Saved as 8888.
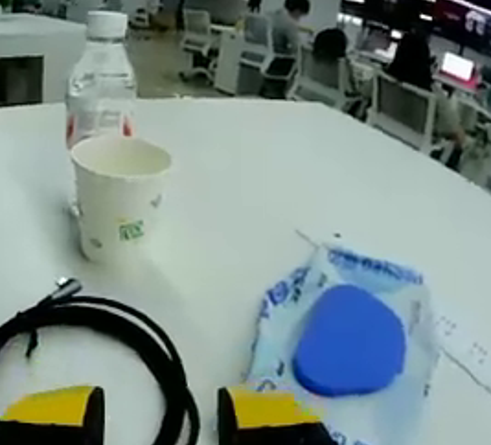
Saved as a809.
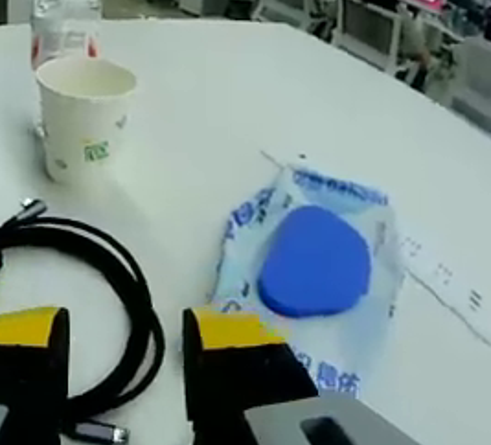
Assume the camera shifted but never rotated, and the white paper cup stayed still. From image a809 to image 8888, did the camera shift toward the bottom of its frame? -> no
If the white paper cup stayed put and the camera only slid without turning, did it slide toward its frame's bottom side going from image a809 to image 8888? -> no
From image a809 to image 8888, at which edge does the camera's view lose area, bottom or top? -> bottom
